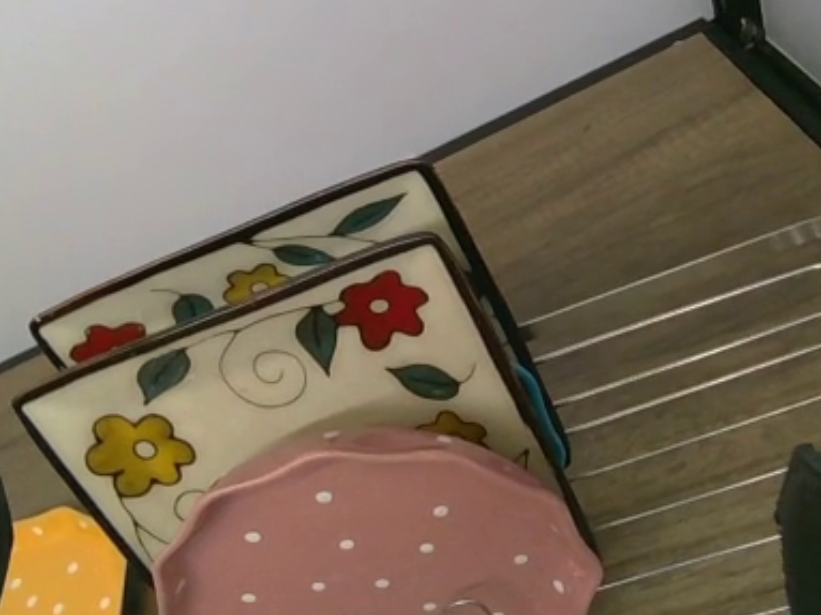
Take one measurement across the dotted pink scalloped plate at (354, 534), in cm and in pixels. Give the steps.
Actual size ≈ 19.3 cm
Opposite edges: (155, 572), (601, 572)
Size in pixels = 601 - 155 = 446 px
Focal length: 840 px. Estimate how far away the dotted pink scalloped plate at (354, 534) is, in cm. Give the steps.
Distance from the camera = focal length * actual size / size in pixels = 840 * 19.3 / 446 = 36.3 cm
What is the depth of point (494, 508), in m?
0.355
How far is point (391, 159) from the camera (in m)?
0.757
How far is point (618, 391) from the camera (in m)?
0.504
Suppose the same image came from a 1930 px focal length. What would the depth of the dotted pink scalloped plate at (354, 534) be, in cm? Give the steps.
Distance from the camera = focal length * actual size / size in pixels = 1930 * 19.3 / 446 = 83.5 cm
